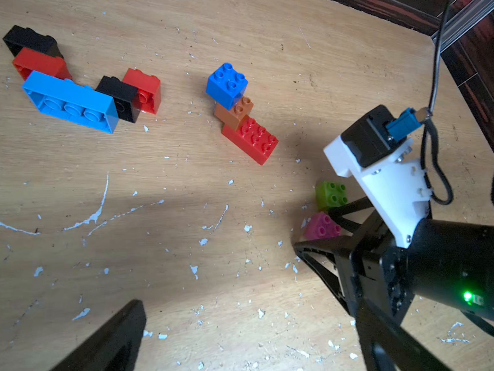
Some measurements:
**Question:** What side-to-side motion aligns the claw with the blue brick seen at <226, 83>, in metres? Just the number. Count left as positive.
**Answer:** 0.019

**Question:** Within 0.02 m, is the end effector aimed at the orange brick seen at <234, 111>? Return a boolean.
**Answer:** false

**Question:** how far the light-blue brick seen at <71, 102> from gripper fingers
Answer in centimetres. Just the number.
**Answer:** 21.5

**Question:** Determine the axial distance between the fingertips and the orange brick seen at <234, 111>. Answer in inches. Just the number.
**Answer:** 7.1

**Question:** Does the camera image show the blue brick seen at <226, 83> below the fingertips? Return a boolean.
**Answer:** false

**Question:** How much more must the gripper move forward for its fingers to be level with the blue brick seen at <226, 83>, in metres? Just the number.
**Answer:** 0.179

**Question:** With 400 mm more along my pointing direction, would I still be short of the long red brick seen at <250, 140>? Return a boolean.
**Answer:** false

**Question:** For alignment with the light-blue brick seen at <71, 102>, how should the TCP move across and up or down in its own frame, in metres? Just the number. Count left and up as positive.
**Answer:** (0.152, 0.064)

